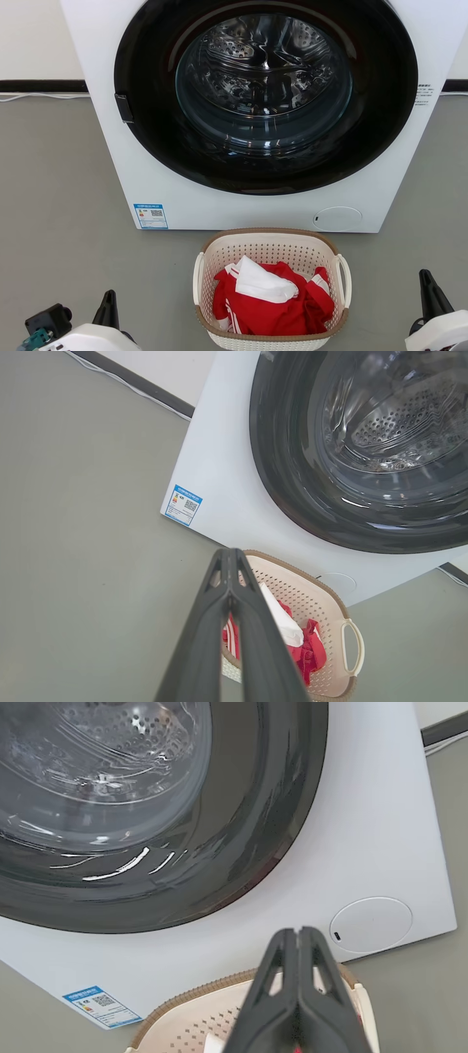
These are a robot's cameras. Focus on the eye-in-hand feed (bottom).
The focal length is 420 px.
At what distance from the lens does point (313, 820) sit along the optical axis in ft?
1.37

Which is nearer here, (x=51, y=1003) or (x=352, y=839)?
(x=352, y=839)

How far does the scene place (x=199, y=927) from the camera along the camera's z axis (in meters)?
0.53

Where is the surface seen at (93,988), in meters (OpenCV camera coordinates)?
(-0.202, 0.161, 0.631)

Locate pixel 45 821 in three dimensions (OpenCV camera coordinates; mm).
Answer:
(-196, -59, 459)

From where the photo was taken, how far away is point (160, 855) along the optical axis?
0.44 meters

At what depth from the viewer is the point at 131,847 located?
0.45 metres

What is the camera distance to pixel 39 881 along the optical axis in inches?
18.60

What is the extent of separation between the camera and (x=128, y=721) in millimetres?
402

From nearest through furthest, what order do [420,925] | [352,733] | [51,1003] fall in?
[352,733]
[420,925]
[51,1003]

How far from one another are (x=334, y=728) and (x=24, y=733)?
0.30m

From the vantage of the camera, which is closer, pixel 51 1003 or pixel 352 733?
pixel 352 733

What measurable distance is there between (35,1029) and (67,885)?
1.636 feet

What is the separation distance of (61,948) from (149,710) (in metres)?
0.34

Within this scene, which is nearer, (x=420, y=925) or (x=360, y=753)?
(x=360, y=753)

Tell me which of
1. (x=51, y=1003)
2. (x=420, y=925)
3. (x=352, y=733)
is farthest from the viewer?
(x=51, y=1003)

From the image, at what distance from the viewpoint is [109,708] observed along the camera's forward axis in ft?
1.30

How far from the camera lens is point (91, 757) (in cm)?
42.8

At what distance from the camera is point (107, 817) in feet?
1.49

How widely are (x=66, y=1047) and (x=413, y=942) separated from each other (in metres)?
0.61

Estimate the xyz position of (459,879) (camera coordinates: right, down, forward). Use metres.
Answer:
(0.339, 0.004, 0.581)

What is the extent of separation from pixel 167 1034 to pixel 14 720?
1.255 feet

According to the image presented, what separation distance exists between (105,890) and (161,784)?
0.14m
